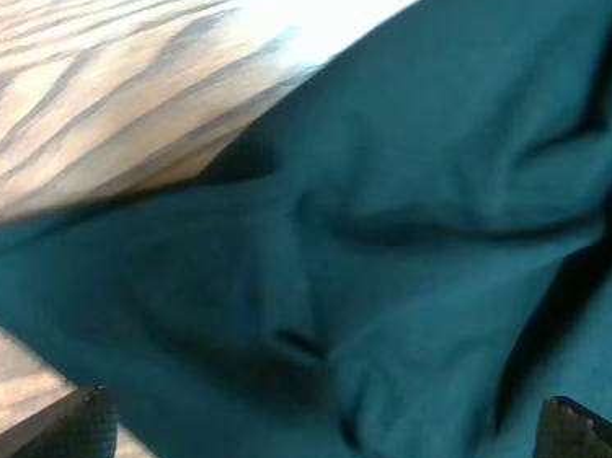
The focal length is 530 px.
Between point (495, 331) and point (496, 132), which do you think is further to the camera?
point (495, 331)

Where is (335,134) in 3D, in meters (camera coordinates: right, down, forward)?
(0.012, -0.039, 0.218)

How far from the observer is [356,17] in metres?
0.207

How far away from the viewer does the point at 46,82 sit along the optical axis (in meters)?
0.212

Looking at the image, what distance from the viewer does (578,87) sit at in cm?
21.5

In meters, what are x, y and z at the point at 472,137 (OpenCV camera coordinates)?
(0.070, -0.038, 0.220)

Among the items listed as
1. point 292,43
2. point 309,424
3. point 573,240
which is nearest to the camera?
point 292,43

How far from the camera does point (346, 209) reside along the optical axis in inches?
8.91

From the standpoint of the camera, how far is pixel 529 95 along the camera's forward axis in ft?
0.707

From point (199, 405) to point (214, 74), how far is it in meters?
0.149

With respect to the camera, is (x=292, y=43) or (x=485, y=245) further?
(x=485, y=245)

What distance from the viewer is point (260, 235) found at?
22.9 cm

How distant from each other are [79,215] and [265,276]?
82 millimetres

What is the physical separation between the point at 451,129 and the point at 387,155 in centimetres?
2.9

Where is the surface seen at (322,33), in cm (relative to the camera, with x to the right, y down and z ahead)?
(0.7, -7.7, 20.8)

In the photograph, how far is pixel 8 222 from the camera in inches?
8.93

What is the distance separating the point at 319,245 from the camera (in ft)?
0.755

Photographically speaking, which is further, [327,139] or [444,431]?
[444,431]

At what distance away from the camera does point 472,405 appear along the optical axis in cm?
25.4

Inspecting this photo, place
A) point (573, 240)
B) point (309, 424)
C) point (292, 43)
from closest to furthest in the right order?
point (292, 43) < point (573, 240) < point (309, 424)

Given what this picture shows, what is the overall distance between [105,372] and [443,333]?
0.155 metres

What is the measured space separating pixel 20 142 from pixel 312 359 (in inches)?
6.05
